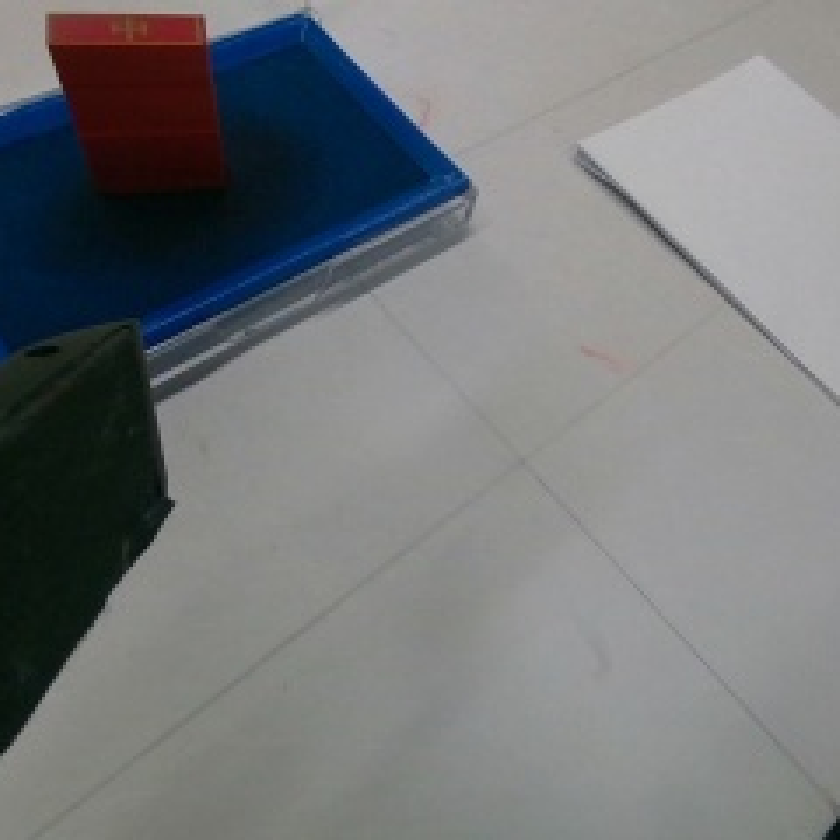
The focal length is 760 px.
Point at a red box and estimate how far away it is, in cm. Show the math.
Location: (138, 99)
Edges: (71, 110), (216, 89)
Span in pixels = √((216 - 71)² + (110 - 89)²) = 147 px
Actual span ≈ 3.3 cm
Depth = focal length · actual span / span in pixels = 760 · 3.3 / 147 = 17.1 cm
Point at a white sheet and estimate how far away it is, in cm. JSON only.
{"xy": [827, 246], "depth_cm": 25.2}
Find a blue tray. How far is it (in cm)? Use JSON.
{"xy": [320, 218], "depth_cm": 20.2}
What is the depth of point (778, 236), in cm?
25.0
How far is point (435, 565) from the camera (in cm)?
17.8
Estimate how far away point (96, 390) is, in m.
0.076
